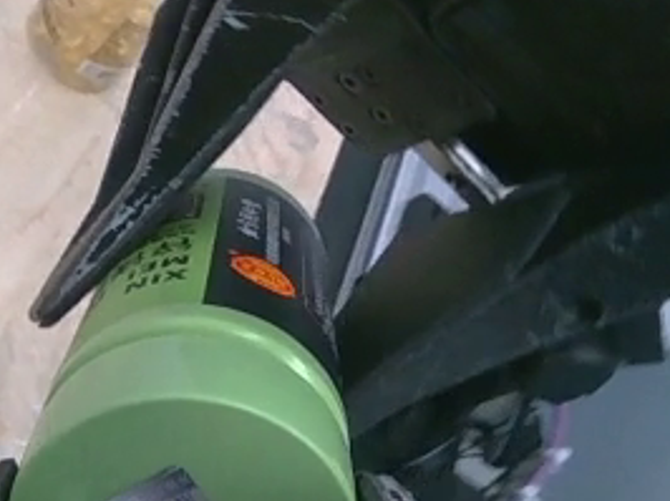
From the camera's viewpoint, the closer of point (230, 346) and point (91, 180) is point (230, 346).
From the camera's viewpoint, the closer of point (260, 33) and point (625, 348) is point (260, 33).
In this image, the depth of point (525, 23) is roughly 17.1 cm.
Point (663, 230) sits 16.5 cm from the camera.
